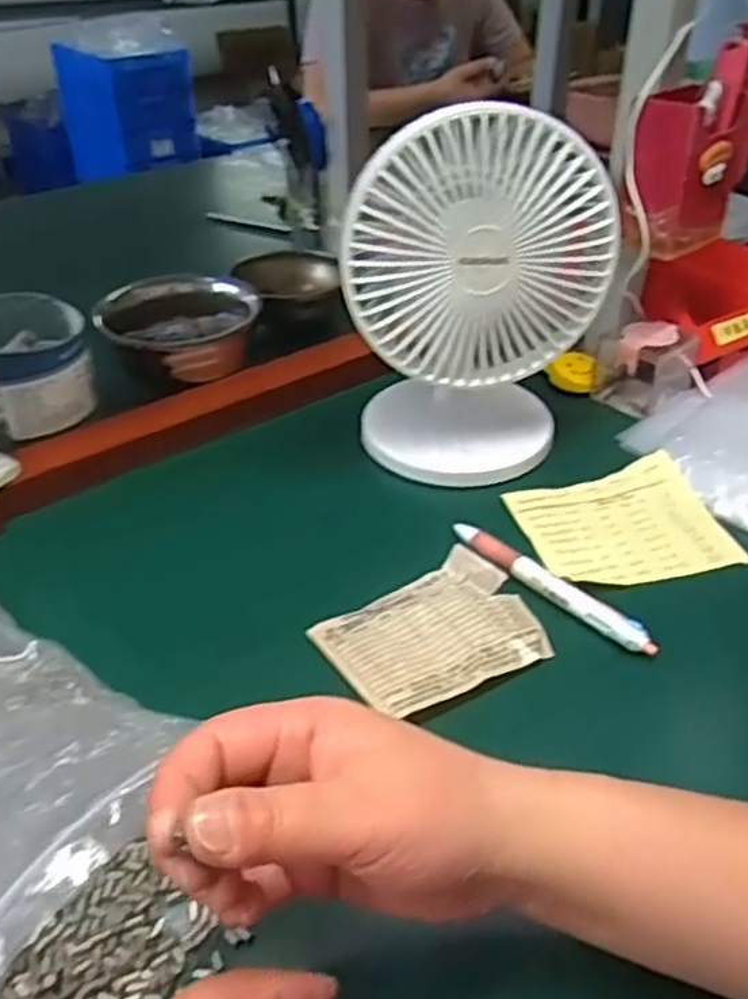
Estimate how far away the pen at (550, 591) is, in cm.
49.2
